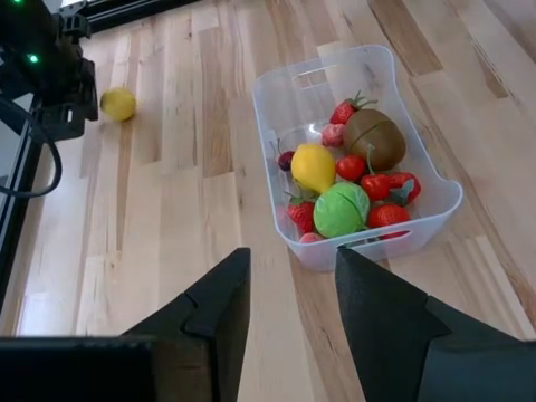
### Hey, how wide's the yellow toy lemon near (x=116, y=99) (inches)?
1.7 inches

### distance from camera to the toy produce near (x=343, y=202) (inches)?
11.9 inches

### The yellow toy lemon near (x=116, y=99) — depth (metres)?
0.470 metres

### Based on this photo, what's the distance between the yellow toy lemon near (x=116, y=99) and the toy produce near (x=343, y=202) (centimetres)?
33.8 centimetres

